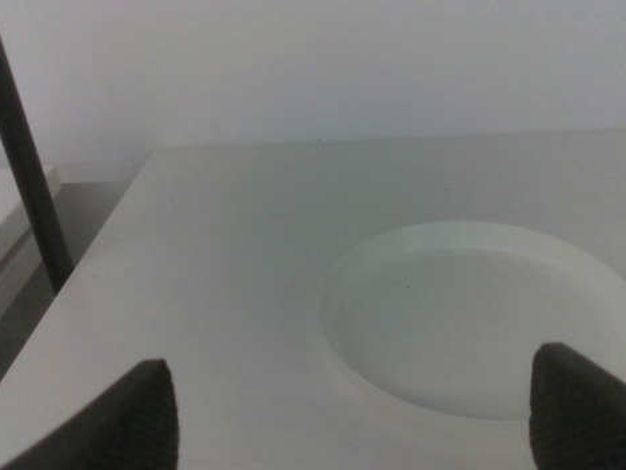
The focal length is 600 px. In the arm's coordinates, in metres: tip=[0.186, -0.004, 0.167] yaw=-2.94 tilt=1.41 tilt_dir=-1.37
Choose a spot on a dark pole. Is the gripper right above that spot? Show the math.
Dark pole: at (34, 179)
Where the gripper would land: below the image
Gap right in the image ≈ -0.205 m
Gap up in the image ≈ 0.283 m
Image right, in the arm's axes = (cos(yaw), sin(yaw)) = (cos(-2.94), sin(-2.94)) = (-0.980, -0.200)
Image up, in the arm's axes = (-sin(yaw), cos(yaw)) = (0.200, -0.980)
Move = gap right × image right + gap up × image up = -0.205 × (-0.980, -0.200) + 0.283 × (0.200, -0.980) = (0.258, -0.236) m
Target = tip + move = (0.186, -0.004) + (0.258, -0.236) = (0.444, -0.240) m
Length of the move = √(0.258² + (-0.236)²) = 0.350 m
Lined up (within 0.02 m)? 0.350 ≥ 0.02, so no
